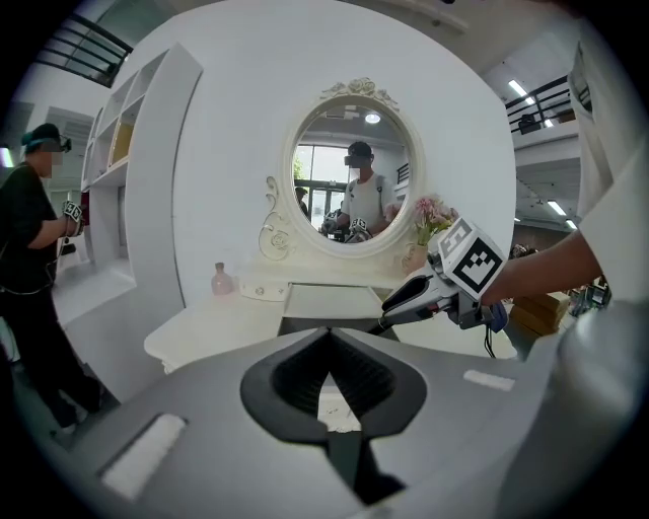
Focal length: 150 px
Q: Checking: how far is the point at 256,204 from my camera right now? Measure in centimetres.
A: approximately 51.5 cm
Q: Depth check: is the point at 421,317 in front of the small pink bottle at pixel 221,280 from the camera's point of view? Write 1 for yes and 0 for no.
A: 1
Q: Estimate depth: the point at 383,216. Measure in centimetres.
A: approximately 55.6 cm
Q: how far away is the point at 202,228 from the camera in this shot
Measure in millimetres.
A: approximately 554 mm
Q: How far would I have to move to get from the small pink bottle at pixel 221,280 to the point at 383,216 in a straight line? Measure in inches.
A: approximately 25.1 in
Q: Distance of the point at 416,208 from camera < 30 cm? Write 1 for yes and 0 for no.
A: 0
